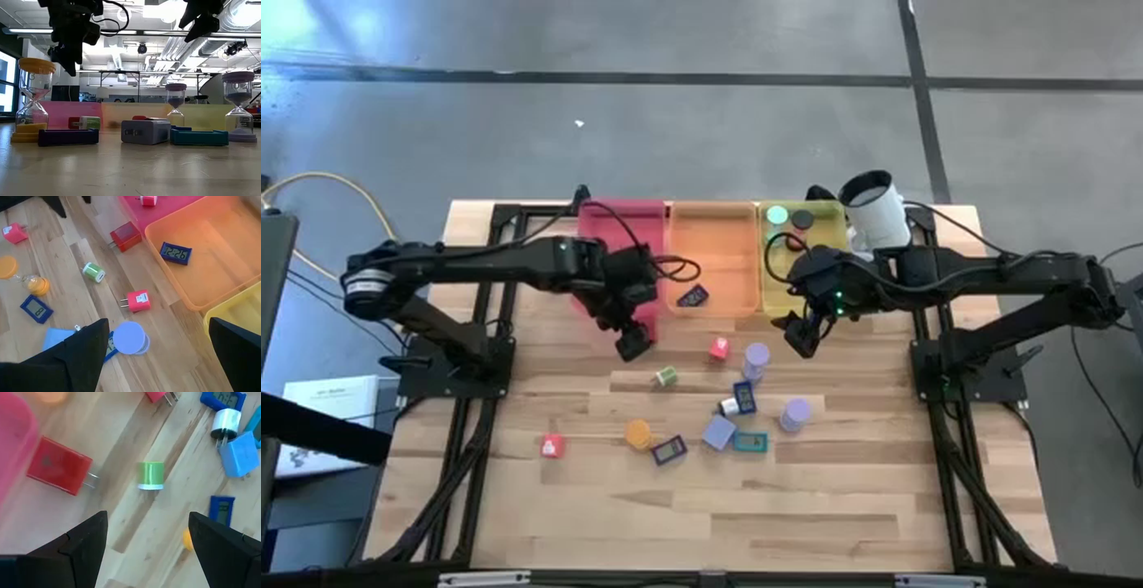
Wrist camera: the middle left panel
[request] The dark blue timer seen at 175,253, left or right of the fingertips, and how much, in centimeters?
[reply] Right by 5.1 centimeters
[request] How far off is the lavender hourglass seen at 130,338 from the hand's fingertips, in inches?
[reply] 5.3 inches
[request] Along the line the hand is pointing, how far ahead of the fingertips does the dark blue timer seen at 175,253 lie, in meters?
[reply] 0.279 meters
